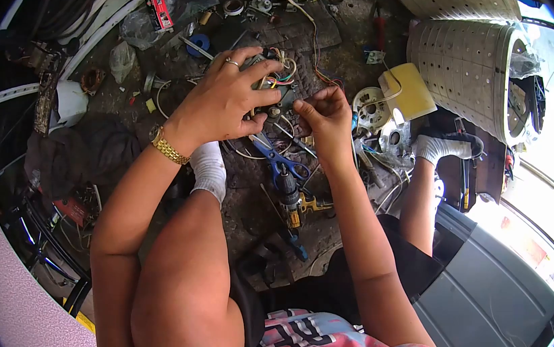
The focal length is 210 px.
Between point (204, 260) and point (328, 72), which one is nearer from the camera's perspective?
point (204, 260)

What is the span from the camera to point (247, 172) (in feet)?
1.761

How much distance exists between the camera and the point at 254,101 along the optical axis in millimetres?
238

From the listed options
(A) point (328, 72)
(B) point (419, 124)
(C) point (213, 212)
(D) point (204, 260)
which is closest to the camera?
(D) point (204, 260)

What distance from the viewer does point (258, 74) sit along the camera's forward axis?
22.7cm

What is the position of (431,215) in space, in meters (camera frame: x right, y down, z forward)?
(0.395, 0.101, 0.420)

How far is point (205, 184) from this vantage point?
40.0 centimetres

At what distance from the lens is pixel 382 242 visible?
297mm

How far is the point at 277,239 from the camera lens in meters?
0.604

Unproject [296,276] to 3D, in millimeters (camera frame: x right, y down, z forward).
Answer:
(76, 389, 724)

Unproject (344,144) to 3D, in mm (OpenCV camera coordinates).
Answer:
(92, -41, 274)

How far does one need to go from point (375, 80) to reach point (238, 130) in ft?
1.465

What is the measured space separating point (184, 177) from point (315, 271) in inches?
22.86

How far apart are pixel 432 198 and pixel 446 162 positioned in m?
0.311

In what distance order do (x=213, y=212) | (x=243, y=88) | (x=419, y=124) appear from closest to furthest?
(x=243, y=88) < (x=213, y=212) < (x=419, y=124)

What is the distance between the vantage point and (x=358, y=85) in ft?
1.642

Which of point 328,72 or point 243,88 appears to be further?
point 328,72

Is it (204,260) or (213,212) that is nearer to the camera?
(204,260)

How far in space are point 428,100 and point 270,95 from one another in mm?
401

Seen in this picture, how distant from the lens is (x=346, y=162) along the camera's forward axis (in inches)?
10.76

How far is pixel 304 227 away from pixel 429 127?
1.859 feet

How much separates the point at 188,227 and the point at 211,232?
0.037 metres

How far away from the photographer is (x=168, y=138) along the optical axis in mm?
219
